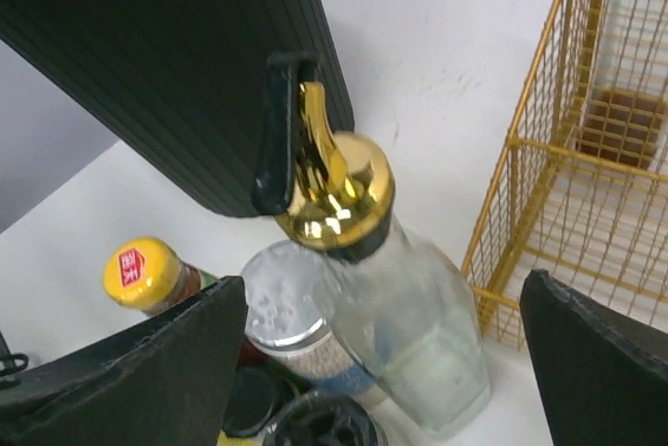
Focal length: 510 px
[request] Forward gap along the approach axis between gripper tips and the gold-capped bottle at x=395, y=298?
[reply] 0.011m
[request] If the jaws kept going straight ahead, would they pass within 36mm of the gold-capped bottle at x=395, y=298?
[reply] yes
